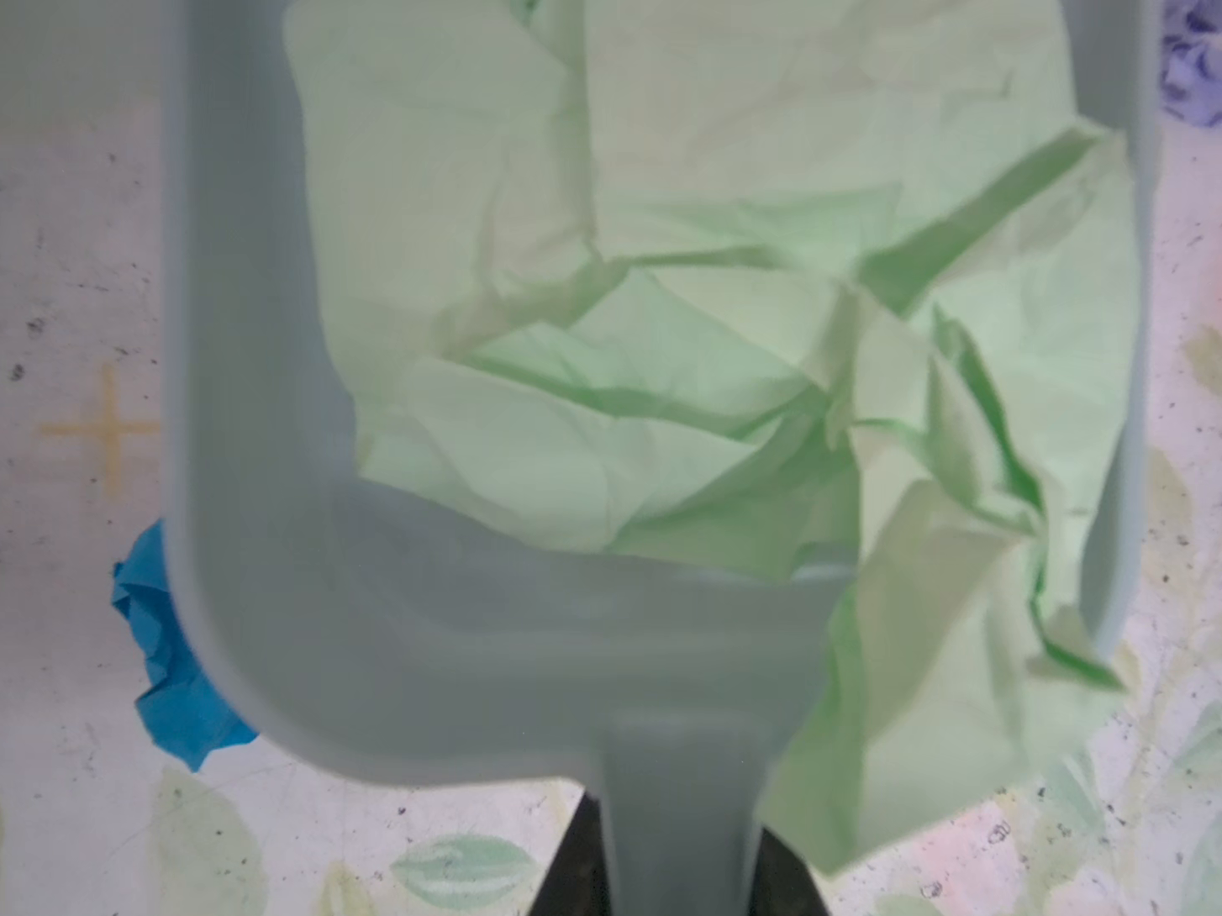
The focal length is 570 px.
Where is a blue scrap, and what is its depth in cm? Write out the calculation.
Position in the image: (190, 723)
Opposite edges: (124, 561), (210, 751)
Span in pixels = sqrt((210 - 124)^2 + (751 - 561)^2) = 209 px
True span ≈ 4.6 cm
Distance from the camera = focal length * true span / span in pixels = 570 * 4.6 / 209 = 12.5 cm
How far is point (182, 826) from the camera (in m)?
0.149
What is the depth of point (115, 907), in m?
0.148
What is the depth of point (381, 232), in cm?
7.4
